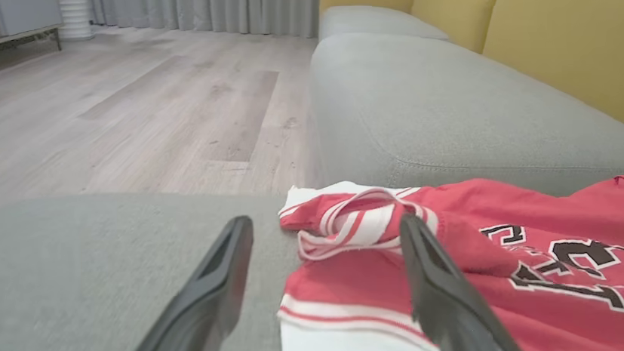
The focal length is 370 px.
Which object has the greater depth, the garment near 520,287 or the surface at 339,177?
The surface at 339,177

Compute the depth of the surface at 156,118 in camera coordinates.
149.9 cm

